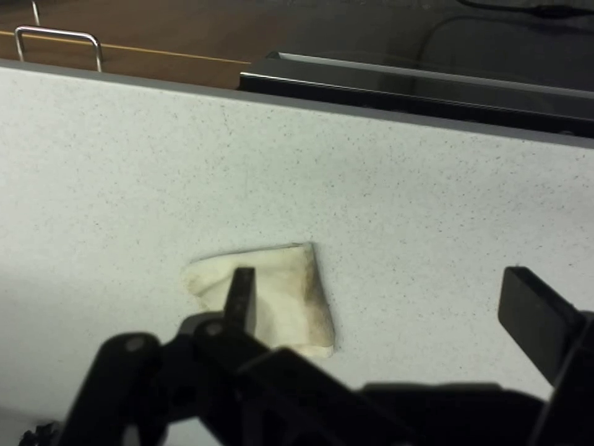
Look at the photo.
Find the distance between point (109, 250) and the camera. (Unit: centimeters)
53 cm.
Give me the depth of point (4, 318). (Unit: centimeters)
63 cm.
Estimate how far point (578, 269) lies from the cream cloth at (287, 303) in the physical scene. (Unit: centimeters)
29 cm.
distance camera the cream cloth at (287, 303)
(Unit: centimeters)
50 cm.
